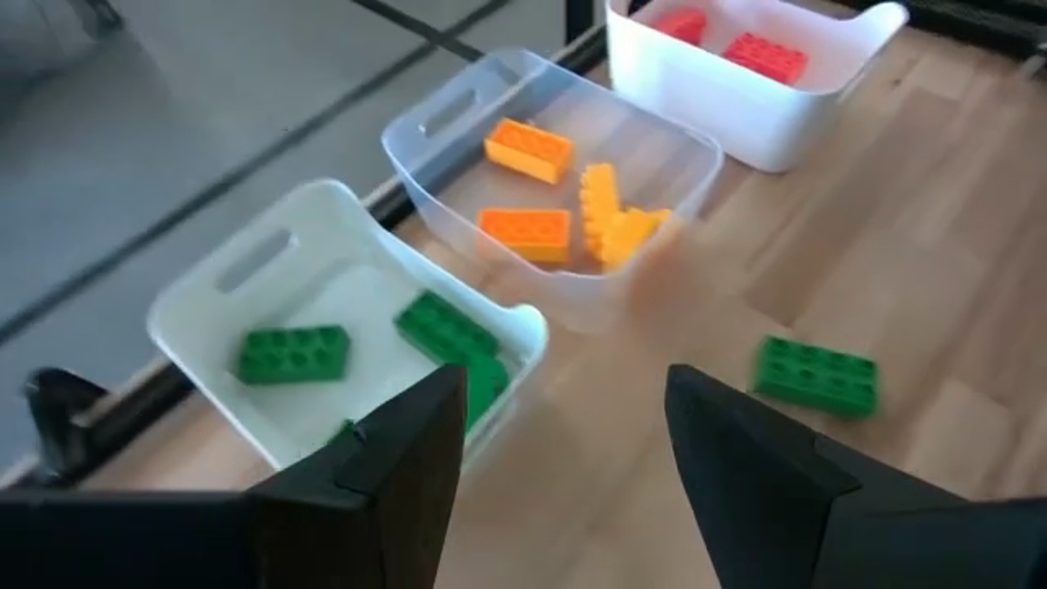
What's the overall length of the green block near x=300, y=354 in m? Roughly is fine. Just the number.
0.07
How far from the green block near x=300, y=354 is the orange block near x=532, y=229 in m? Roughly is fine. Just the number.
0.18
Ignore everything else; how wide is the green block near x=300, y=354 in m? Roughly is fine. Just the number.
0.03
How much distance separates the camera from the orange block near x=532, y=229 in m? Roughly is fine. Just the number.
0.38
